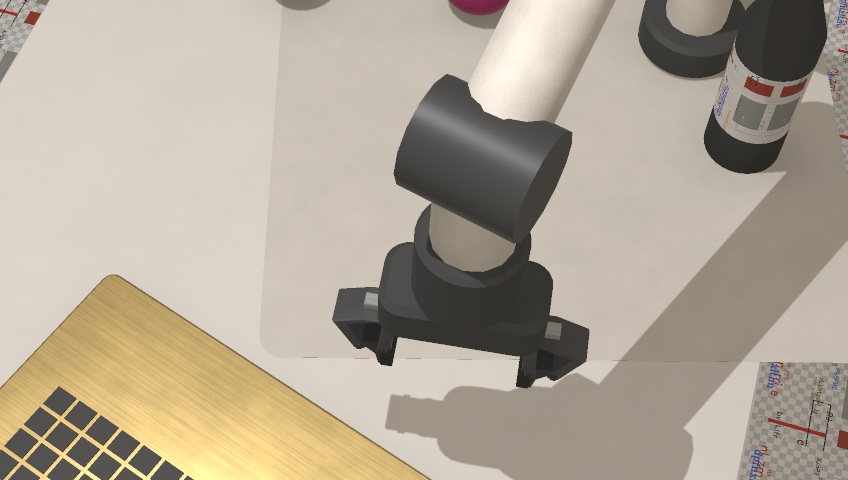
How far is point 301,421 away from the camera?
94.6 cm

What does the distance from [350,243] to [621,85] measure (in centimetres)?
26.3

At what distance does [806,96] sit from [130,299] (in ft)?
1.826

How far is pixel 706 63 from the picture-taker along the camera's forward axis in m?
1.104

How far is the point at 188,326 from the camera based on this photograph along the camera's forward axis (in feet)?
3.221

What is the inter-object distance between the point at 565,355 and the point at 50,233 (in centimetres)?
42.0

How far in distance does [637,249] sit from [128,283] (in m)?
0.376

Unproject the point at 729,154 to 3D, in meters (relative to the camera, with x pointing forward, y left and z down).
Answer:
(1.063, -0.234, -0.066)

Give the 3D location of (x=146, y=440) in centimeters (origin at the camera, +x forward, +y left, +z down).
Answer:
(93.6, 18.7, 13.5)

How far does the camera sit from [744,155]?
105.6cm

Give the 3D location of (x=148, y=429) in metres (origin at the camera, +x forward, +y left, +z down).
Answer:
(0.940, 0.187, 0.129)

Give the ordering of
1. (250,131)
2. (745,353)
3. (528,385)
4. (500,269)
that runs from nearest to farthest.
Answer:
(500,269) → (528,385) → (745,353) → (250,131)

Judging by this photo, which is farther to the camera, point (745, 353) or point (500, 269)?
point (745, 353)

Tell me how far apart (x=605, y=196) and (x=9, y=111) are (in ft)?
1.547

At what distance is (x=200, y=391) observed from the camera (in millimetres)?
956

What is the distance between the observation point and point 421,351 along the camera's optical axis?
3.244 feet

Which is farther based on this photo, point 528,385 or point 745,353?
point 745,353

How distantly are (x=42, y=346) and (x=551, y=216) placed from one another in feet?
1.260

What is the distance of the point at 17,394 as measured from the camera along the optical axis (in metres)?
0.951

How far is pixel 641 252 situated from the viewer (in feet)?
3.400

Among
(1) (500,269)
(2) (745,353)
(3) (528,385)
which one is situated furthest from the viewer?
(2) (745,353)

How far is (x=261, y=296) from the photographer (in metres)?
1.010
